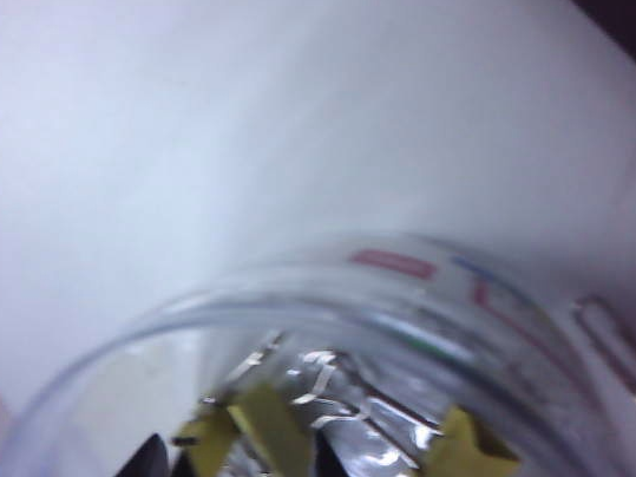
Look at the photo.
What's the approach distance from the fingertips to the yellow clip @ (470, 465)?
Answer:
0.008m
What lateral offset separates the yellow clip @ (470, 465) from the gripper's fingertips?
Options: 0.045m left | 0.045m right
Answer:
0.045m right
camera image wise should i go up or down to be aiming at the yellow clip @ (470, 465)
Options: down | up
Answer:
down
